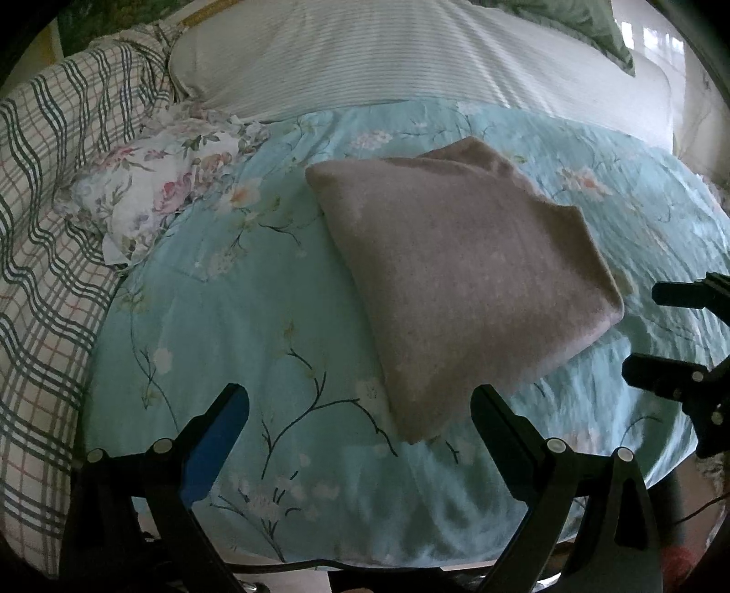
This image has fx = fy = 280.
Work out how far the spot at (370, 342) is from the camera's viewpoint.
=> 20.9 cm or so.
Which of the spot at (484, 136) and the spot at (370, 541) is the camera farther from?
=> That would be the spot at (484, 136).
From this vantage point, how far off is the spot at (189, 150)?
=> Approximately 39.1 cm.
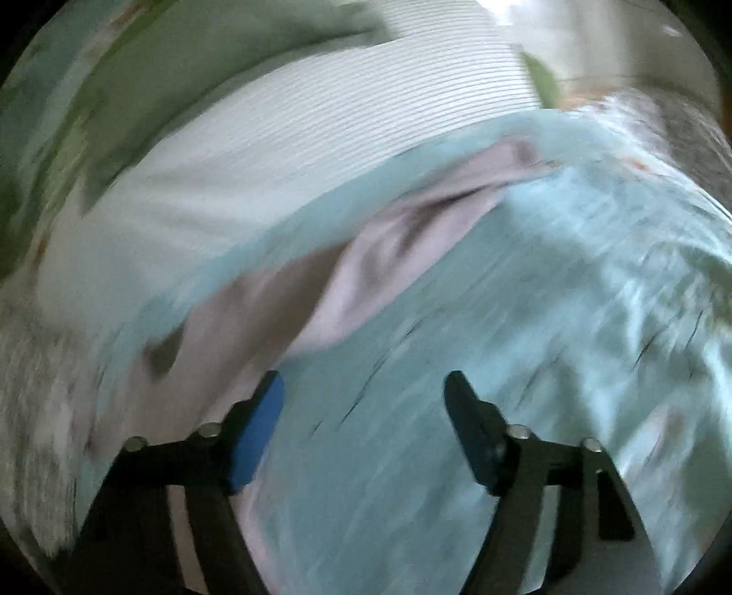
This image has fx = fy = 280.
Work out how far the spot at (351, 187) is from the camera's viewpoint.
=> 39.8 cm or so.
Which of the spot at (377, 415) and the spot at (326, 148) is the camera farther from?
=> That would be the spot at (326, 148).
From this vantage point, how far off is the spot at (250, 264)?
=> Approximately 40.8 cm.
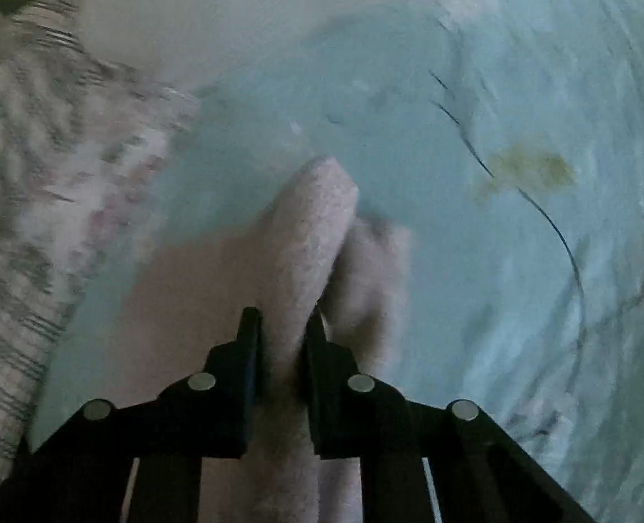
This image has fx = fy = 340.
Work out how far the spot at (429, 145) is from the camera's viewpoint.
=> 21.0 cm or so.
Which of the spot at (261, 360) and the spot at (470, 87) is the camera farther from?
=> That would be the spot at (470, 87).
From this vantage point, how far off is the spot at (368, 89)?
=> Approximately 26.1 cm.
